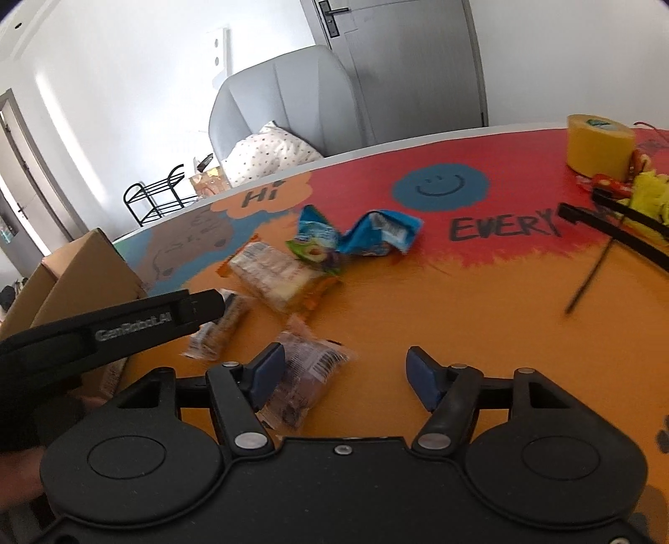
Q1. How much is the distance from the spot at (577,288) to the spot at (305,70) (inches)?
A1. approximately 35.3 in

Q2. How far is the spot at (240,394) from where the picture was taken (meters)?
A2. approximately 0.075 m

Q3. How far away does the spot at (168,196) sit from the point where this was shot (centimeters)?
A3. approximately 205.9 cm

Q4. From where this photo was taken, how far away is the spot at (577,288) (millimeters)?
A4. approximately 159 mm

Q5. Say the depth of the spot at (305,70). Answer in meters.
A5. approximately 0.763 m

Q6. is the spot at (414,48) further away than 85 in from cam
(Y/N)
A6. N

